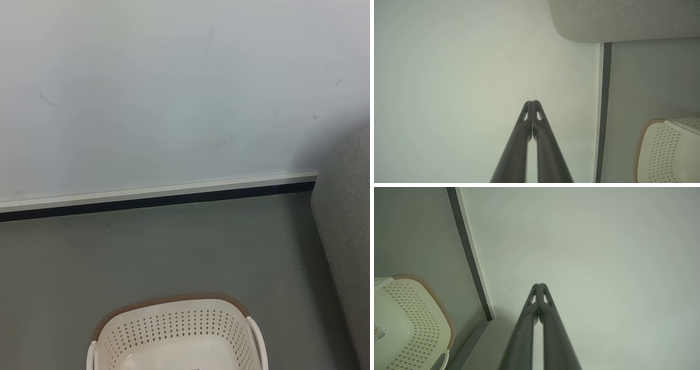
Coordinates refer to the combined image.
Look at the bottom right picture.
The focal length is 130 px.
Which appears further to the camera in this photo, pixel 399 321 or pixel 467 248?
pixel 467 248

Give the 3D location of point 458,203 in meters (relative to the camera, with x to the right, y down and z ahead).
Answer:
(-0.312, -0.287, 0.490)

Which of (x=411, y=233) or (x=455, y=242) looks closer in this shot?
(x=411, y=233)

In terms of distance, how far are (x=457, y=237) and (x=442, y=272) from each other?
18.3cm

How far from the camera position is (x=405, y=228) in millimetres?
355

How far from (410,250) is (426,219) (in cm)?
12.3

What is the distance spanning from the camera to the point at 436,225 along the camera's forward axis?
0.46 metres

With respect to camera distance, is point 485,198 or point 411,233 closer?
point 411,233

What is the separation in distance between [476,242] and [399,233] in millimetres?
267

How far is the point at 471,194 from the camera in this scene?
465mm

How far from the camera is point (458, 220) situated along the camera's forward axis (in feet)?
1.76

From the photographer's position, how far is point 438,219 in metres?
0.47

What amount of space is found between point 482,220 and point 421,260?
10.55 inches

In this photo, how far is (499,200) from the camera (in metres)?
0.46

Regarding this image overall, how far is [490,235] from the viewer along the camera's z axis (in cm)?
53.8

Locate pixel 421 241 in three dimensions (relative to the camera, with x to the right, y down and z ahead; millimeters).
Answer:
(-387, -114, 408)

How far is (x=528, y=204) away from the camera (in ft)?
1.48
